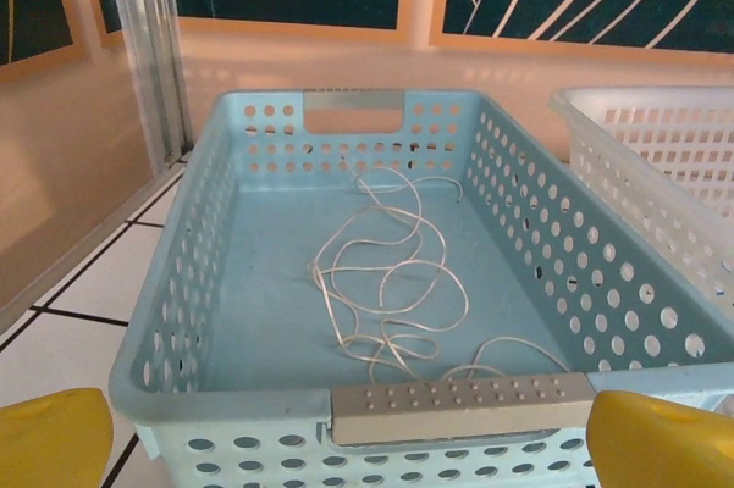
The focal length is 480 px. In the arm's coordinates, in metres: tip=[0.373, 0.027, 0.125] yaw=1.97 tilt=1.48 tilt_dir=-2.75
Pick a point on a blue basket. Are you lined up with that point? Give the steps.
Blue basket: at (230, 364)
Going straight down, the gripper lands: below the picture
Error right in the picture ≈ -0.055 m
Error up in the picture ≈ 0.114 m
Picture right, in the arm's axes = (cos(yaw), sin(yaw)) = (cos(1.97), sin(1.97)) = (-0.389, 0.921)
Picture up, in the arm's axes = (-sin(yaw), cos(yaw)) = (-0.921, -0.389)
Move = error right × picture right + error up × picture up = -0.055 × (-0.389, 0.921) + 0.114 × (-0.921, -0.389) = (-0.084, -0.095) m
Target = tip + move = (0.373, 0.027) + (-0.084, -0.095) = (0.289, -0.068) m
Length of the move = √((-0.084)² + (-0.095)²) = 0.127 m
Lined up (within 0.02 m)? 0.127 ≥ 0.02, so no
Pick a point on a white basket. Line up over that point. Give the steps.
White basket: at (645, 144)
Going straight down, the gripper lands: below the picture
Error right in the picture ≈ 0.214 m
Error up in the picture ≈ 0.261 m
Picture right, in the arm's axes = (cos(yaw), sin(yaw)) = (cos(1.97), sin(1.97)) = (-0.389, 0.921)
Picture up, in the arm's axes = (-sin(yaw), cos(yaw)) = (-0.921, -0.389)
Move = error right × picture right + error up × picture up = 0.214 × (-0.389, 0.921) + 0.261 × (-0.921, -0.389) = (-0.324, 0.096) m
Target = tip + move = (0.373, 0.027) + (-0.324, 0.096) = (0.049, 0.123) m
Length of the move = √((-0.324)² + 0.096²) = 0.338 m
Lined up before moving (within 0.02 m)? 0.338 ≥ 0.02, so no
